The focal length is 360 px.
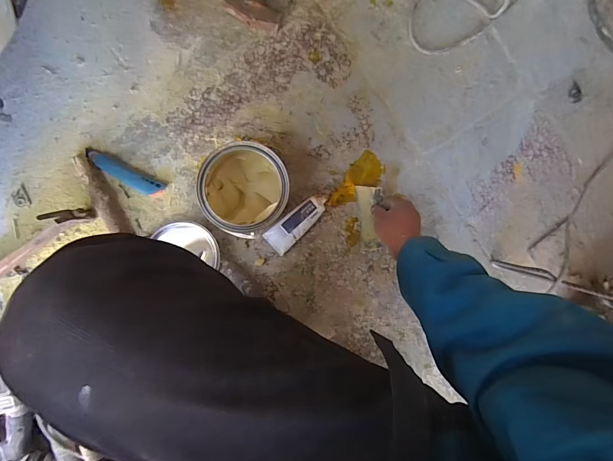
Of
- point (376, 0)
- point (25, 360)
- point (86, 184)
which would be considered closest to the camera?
point (25, 360)

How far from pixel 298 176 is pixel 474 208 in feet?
1.25

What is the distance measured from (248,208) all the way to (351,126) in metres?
0.28

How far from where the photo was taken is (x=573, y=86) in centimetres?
79.7

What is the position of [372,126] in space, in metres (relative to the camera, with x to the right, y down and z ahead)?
(0.140, -0.220, 0.763)

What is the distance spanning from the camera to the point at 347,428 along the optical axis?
29.7 centimetres

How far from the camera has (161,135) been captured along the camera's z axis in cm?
72.3

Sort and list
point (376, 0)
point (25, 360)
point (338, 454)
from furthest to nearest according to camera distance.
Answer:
point (376, 0)
point (338, 454)
point (25, 360)

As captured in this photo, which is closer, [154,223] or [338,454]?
[338,454]

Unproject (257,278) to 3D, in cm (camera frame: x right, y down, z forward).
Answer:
(-10.1, 9.8, 74.3)

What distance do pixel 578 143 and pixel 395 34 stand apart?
18.25 inches

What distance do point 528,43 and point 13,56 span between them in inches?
42.76

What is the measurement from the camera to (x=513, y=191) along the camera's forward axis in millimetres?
781

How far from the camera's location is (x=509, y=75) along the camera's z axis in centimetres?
77.7

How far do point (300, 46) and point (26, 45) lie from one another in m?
0.55

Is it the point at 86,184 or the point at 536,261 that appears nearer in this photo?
the point at 86,184

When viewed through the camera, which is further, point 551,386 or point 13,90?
point 13,90

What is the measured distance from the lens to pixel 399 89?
76.8cm

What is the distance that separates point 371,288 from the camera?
2.506ft

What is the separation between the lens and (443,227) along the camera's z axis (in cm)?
77.4

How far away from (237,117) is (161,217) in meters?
0.26

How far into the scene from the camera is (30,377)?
9.22 inches

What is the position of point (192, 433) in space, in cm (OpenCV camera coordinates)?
(-8.1, 14.4, 25.7)
